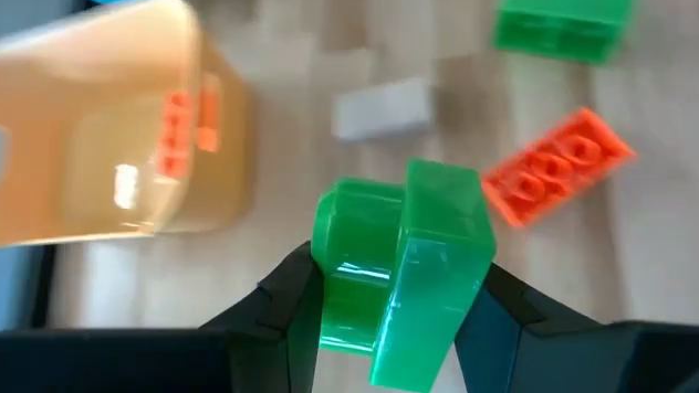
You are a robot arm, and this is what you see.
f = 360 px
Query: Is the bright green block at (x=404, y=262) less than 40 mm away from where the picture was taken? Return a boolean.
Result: false
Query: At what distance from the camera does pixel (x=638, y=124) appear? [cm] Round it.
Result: around 19 cm
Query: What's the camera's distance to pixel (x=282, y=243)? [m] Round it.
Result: around 0.24 m
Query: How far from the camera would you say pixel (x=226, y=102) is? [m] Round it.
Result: around 0.23 m
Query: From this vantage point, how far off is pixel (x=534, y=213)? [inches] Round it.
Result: around 7 in
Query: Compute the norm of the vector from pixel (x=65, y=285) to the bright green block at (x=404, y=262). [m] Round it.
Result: around 0.34 m
